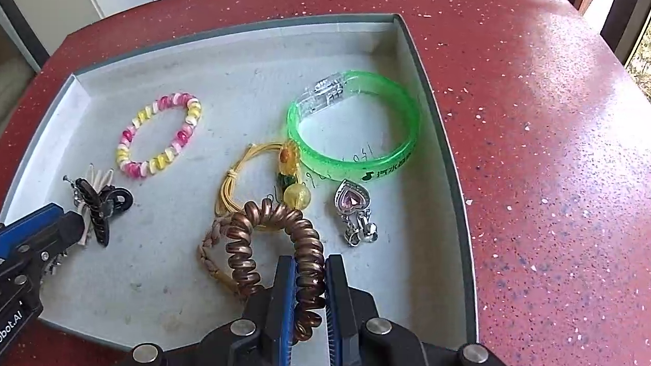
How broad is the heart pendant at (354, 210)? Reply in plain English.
Looks like 1.5 cm.
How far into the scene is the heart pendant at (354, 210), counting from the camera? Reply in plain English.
Roughly 15.1 cm from the viewpoint.
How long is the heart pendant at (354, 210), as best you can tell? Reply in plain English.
It's 3.1 cm long.
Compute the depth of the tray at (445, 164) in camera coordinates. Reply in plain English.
Approximately 13.2 cm.
